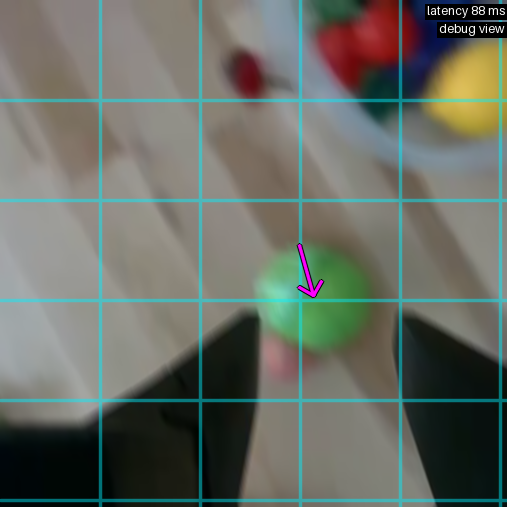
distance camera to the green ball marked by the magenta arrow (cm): 20.6
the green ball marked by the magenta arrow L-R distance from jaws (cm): 0.2 to the left
